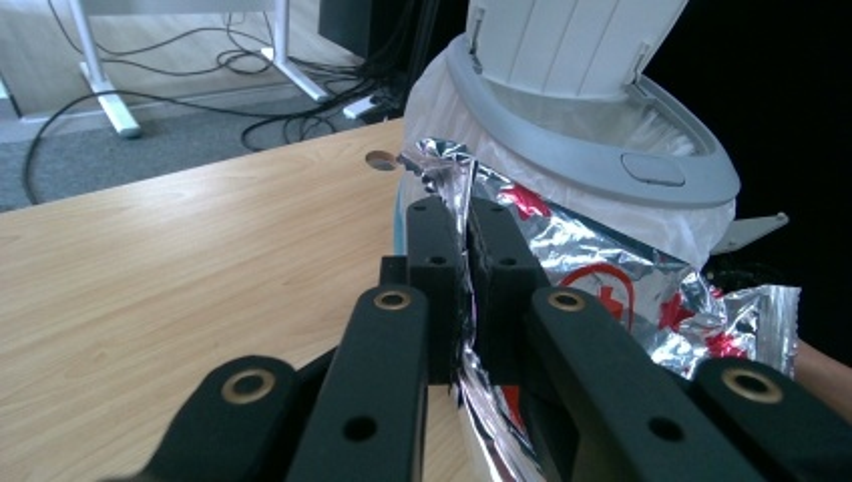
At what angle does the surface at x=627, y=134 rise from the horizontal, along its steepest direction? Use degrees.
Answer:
81°
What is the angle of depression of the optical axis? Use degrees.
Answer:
42°
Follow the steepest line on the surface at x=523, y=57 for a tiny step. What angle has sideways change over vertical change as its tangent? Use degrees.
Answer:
5°
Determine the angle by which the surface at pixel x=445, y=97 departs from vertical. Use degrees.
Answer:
3°
